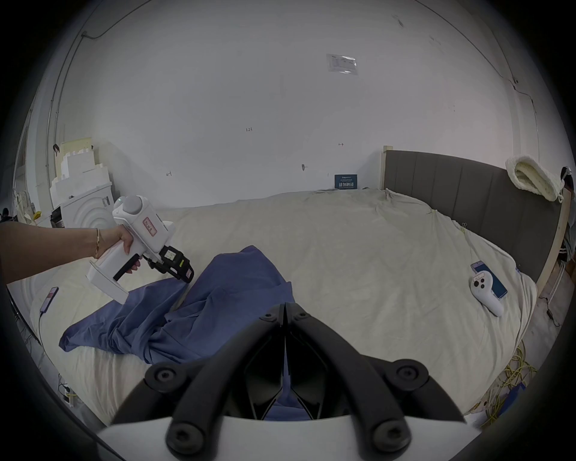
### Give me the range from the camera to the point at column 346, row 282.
Around 34.8 cm.

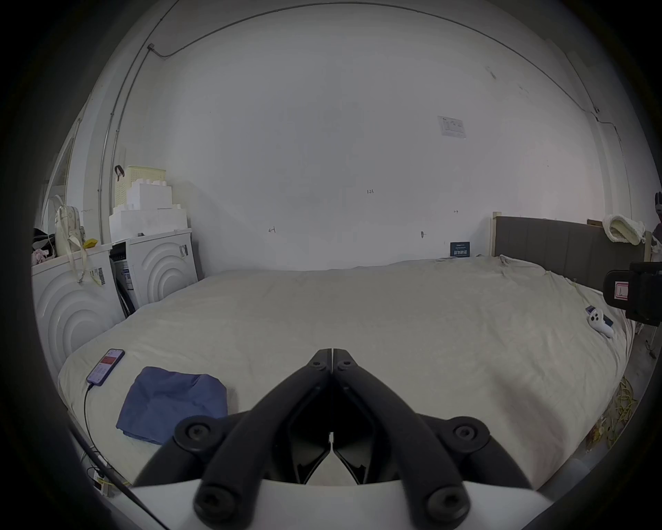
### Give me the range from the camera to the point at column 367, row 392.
Around 6.7 cm.

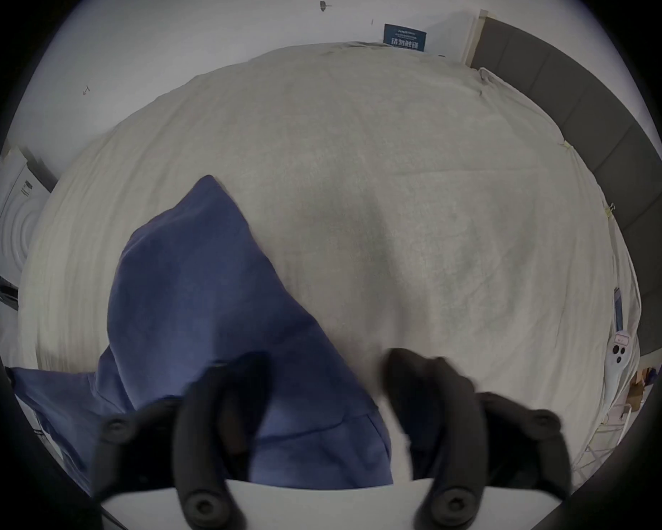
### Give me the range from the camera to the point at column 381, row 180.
Around 14.6 cm.

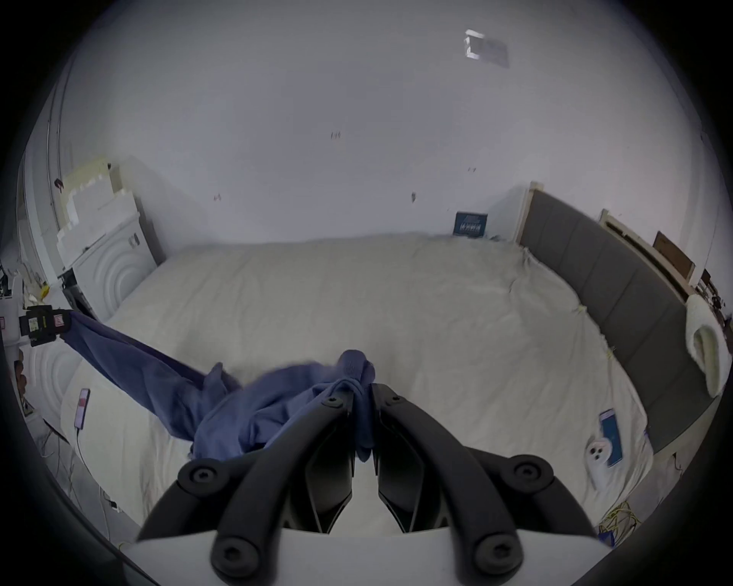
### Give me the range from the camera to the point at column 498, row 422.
Around 32.9 cm.

